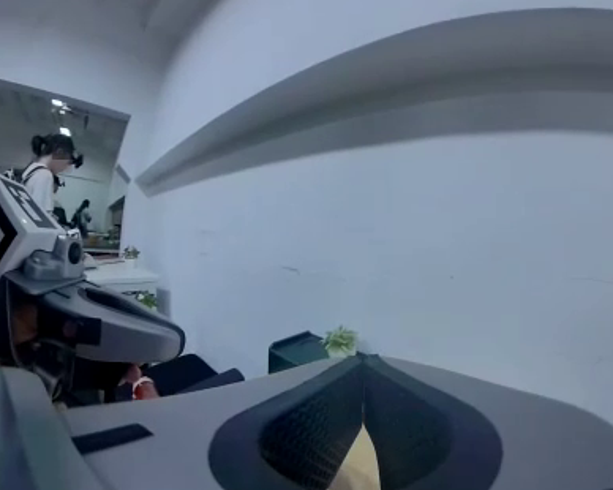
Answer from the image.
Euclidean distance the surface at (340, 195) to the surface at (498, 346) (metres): 0.503
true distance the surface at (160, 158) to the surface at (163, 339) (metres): 1.625
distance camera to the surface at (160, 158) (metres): 1.432
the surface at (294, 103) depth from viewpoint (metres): 0.682
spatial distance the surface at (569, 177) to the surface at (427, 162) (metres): 0.288
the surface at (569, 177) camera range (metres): 0.247
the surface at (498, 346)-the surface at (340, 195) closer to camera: surface at (498, 346)
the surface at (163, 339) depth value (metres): 0.168
